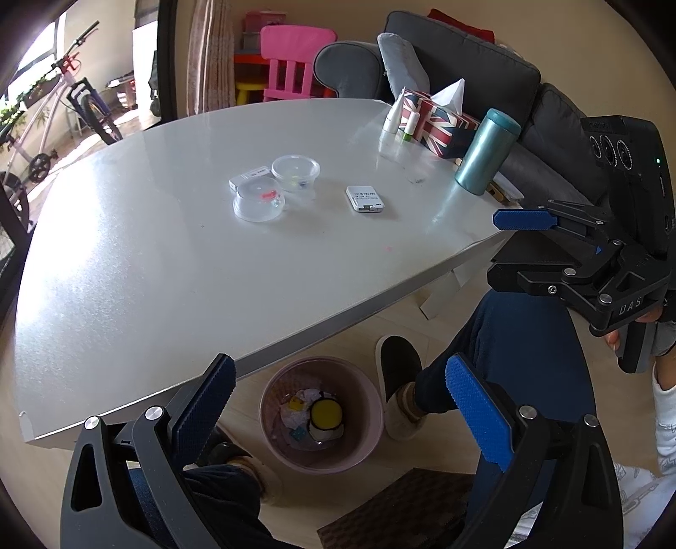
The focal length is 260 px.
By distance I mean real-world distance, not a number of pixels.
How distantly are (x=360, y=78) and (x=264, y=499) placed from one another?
1.120 m

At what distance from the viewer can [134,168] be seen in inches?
11.22

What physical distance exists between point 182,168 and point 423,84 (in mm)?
764

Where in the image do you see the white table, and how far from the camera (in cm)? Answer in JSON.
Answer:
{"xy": [169, 262], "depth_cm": 21.6}

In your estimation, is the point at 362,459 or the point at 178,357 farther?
the point at 362,459

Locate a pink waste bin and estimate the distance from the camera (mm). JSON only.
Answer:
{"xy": [321, 412], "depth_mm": 541}

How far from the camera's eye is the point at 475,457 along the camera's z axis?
0.555 meters

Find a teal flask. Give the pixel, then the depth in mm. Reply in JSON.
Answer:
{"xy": [486, 152], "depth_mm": 338}

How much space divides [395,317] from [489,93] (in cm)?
110.1

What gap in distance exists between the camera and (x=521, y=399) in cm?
19.0

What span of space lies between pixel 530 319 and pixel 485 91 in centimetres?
118.3

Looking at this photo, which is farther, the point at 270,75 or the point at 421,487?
the point at 270,75

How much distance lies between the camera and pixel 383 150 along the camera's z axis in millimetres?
417

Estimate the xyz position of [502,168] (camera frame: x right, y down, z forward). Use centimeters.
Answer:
(54.2, -39.7, 68.7)

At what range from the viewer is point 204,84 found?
0.877 metres

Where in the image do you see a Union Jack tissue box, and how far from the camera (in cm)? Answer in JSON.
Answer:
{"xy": [440, 120], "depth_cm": 41.2}

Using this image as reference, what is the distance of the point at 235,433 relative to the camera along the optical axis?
0.504 m

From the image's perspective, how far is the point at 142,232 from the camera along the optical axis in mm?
227

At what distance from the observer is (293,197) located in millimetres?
297

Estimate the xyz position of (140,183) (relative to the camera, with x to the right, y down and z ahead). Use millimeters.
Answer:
(-291, -150, 269)

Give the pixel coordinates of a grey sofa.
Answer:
[465,59]

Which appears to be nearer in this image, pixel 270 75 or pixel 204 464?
pixel 204 464

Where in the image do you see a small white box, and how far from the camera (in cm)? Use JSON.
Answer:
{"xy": [366, 199], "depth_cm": 30.6}
